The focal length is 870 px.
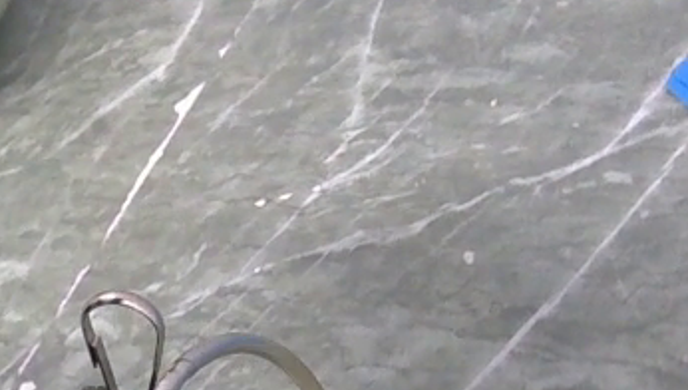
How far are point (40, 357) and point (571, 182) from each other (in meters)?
0.212

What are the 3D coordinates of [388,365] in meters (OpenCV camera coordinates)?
(0.014, 0.056, 0.286)

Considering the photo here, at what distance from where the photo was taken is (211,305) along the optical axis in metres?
0.327

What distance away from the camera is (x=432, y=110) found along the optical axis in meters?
0.364

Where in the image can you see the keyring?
(305,385)

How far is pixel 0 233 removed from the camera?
15.81 inches

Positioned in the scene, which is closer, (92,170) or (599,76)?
(599,76)

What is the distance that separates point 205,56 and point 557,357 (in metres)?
0.249

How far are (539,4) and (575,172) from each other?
9.7cm

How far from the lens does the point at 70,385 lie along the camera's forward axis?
321 mm

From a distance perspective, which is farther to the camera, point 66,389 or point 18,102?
point 18,102

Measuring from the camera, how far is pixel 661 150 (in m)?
0.314

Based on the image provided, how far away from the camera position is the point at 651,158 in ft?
1.029

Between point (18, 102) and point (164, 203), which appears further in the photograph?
point (18, 102)

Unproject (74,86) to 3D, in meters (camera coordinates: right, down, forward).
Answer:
(-0.150, -0.061, 0.472)

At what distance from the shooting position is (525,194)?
31.9 cm

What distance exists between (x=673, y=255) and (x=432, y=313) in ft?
0.239

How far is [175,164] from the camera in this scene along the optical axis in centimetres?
39.3
